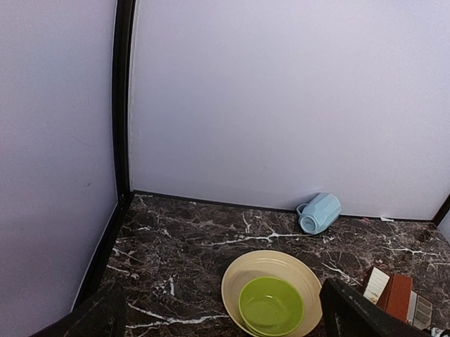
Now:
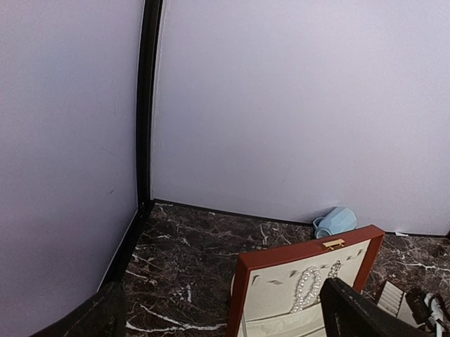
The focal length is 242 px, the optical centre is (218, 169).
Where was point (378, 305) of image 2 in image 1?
[366, 291]
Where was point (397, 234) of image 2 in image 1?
[382, 219]
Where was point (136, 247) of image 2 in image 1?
[117, 240]
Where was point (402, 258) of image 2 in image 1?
[388, 243]
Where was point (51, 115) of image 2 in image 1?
[20, 107]
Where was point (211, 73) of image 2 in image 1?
[187, 59]
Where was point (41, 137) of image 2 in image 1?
[10, 131]
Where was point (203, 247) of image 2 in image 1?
[185, 238]
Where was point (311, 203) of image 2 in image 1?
[294, 190]
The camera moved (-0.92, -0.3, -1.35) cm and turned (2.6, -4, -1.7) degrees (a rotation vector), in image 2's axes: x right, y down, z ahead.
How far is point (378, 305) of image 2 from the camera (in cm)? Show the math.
In image 1: (366, 291)
Lens distortion: too large to triangulate
Estimated depth ≈ 37.9 cm
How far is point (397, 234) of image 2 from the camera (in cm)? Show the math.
In image 1: (382, 219)
Lens distortion: too large to triangulate
Estimated depth ≈ 63.2 cm
